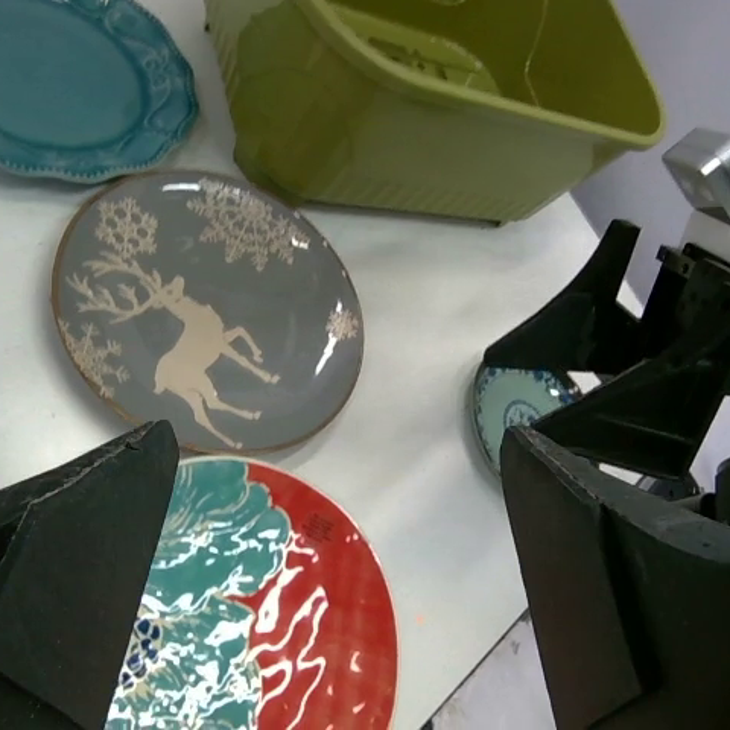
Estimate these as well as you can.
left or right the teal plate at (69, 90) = left
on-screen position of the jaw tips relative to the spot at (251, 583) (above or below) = above
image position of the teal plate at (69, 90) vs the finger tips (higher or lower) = higher
